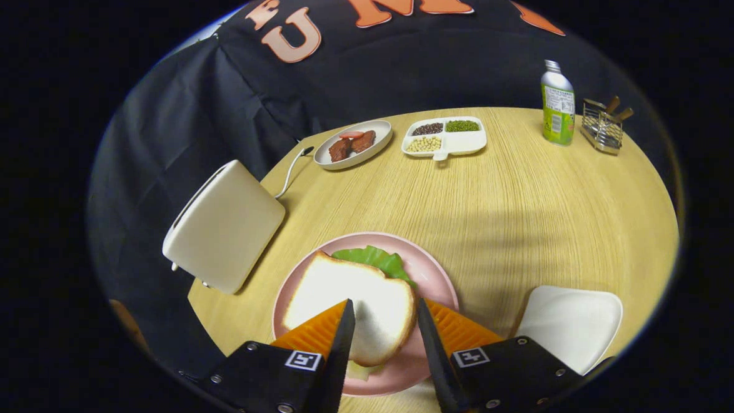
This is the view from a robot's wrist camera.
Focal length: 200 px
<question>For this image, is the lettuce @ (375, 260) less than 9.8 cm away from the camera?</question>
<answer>Nope</answer>
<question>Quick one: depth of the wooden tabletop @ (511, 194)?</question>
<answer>Around 21.4 cm.</answer>
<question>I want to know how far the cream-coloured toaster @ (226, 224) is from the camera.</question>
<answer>Maybe 27.0 cm.</answer>
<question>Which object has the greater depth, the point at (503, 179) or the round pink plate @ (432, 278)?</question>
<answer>It's the point at (503, 179).</answer>
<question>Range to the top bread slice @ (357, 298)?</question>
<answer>It's roughly 16.2 cm from the lens.</answer>
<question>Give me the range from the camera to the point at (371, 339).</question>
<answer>Roughly 13.0 cm from the viewpoint.</answer>
